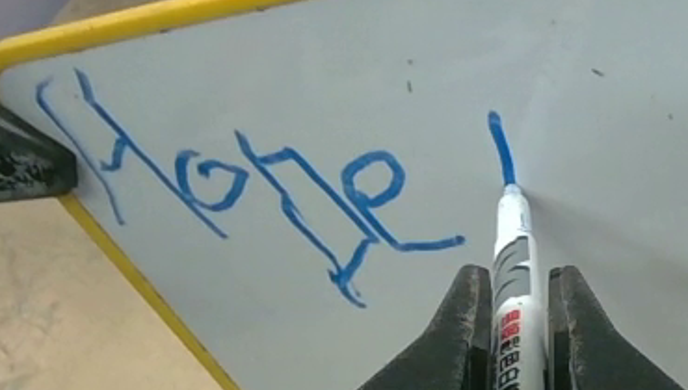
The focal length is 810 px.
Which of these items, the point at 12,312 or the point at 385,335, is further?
the point at 12,312

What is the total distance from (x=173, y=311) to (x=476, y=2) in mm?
156

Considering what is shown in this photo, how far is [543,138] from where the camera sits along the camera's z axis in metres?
0.187

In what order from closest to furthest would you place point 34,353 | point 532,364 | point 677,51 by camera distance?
1. point 532,364
2. point 677,51
3. point 34,353

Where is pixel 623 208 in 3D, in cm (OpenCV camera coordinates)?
(6.8, 0.3, 19.0)

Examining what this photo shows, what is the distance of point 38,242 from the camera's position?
0.557 meters

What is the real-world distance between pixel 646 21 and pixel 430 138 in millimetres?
61

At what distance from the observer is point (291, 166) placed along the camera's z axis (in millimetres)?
221

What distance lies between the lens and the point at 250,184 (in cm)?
23.0

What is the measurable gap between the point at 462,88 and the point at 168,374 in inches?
12.05

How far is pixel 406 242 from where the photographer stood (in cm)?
22.6

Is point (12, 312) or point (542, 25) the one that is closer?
point (542, 25)

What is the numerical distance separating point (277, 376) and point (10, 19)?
0.523m

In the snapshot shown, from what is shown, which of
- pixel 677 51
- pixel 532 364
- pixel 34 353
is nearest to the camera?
pixel 532 364

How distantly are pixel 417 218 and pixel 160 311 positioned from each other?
0.344 ft

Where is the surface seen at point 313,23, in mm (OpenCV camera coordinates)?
(-6, -39, 189)

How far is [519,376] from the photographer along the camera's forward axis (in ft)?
0.346

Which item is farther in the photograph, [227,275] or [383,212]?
[227,275]

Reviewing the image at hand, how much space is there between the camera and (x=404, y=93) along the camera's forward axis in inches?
7.61

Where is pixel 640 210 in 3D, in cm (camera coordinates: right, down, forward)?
(7.2, 0.4, 18.9)

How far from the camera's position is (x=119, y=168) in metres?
0.241

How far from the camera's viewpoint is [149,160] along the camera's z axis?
235mm

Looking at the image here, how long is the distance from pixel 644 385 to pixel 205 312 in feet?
0.678
